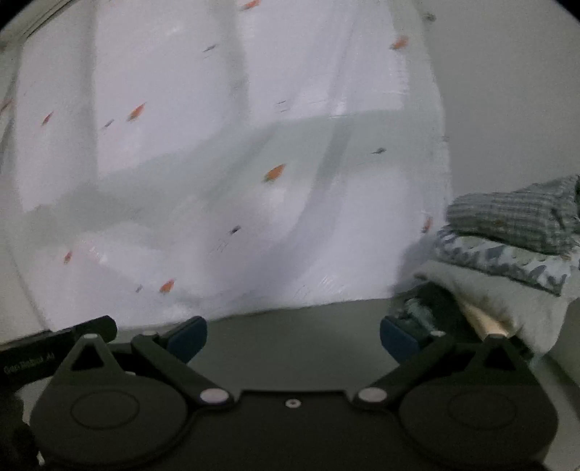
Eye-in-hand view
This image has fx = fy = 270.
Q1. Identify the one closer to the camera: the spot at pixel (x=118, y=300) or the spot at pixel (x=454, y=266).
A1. Of the spot at pixel (x=454, y=266) and the spot at pixel (x=118, y=300), the one nearer the lens is the spot at pixel (x=454, y=266).

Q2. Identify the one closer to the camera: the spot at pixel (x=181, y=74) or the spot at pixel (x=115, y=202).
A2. Of the spot at pixel (x=115, y=202) and the spot at pixel (x=181, y=74), the one nearer the lens is the spot at pixel (x=181, y=74).

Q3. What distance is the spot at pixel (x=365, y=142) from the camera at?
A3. From the viewpoint of this photo, the spot at pixel (x=365, y=142) is 65 cm away.

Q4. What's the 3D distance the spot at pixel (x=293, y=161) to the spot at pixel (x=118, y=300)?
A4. A string stretched from the spot at pixel (x=293, y=161) to the spot at pixel (x=118, y=300) would measure 76 cm.

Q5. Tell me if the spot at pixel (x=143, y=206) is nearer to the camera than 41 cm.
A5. nope

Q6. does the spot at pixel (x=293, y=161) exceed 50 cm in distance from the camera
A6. yep

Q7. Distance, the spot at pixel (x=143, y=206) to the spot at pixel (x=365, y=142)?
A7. A straight line from the spot at pixel (x=143, y=206) to the spot at pixel (x=365, y=142) would be 66 cm long.

